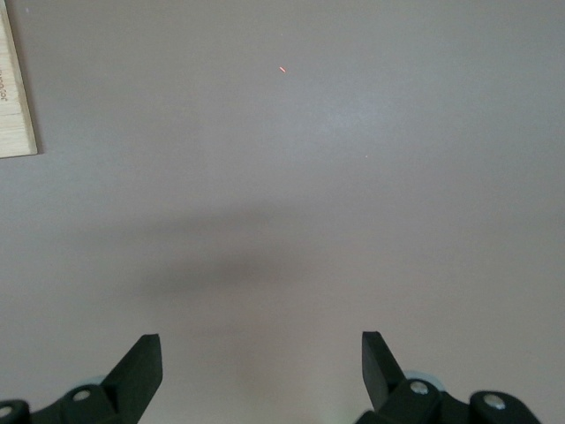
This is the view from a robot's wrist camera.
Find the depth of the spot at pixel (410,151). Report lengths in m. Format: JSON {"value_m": 0.554}
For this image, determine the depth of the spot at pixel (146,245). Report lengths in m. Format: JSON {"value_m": 0.583}
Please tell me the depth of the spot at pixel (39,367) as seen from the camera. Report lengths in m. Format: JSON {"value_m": 0.620}
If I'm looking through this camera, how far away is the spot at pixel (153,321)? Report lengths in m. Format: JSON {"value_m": 0.605}
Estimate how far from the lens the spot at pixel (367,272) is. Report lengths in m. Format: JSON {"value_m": 0.587}
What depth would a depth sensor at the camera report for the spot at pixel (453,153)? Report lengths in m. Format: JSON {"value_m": 0.553}
